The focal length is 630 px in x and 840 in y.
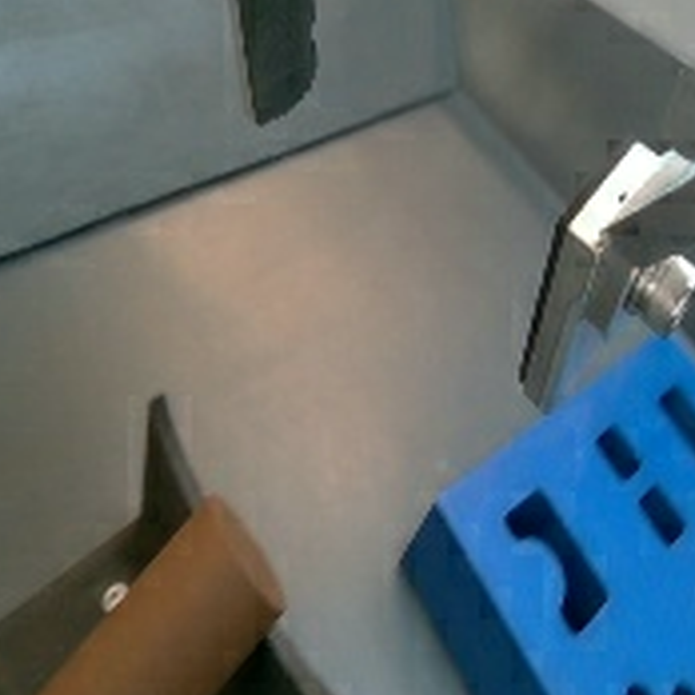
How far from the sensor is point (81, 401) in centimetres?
31.9

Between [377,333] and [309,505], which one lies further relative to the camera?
[377,333]

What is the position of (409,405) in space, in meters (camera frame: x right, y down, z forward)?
(0.038, 0.027, 0.382)

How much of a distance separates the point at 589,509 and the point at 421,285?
6.79 inches

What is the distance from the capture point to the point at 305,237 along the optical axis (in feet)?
1.41

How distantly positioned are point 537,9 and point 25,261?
0.43 m

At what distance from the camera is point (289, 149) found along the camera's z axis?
0.47m

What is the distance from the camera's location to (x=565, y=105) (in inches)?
20.99

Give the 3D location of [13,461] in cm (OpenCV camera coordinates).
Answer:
(-15.4, 4.0, 29.4)

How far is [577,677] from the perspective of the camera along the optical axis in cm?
26.7

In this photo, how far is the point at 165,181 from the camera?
401mm

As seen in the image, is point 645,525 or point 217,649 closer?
point 217,649

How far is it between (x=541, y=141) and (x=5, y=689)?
49.5 centimetres

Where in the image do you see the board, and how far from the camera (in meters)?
[693, 605], 0.305 meters

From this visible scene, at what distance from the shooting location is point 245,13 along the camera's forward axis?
153 millimetres

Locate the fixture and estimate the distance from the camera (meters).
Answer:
[49,641], 0.256 meters

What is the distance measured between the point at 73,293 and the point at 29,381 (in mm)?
49

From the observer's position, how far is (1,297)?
335 mm

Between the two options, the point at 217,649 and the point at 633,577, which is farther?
the point at 633,577
